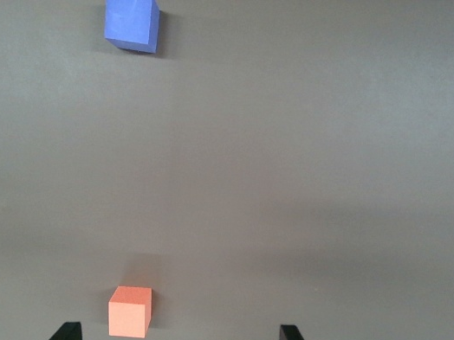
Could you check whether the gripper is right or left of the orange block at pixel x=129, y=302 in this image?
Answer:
right
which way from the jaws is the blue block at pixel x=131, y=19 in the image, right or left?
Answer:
left
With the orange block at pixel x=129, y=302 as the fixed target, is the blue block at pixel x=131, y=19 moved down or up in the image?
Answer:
down
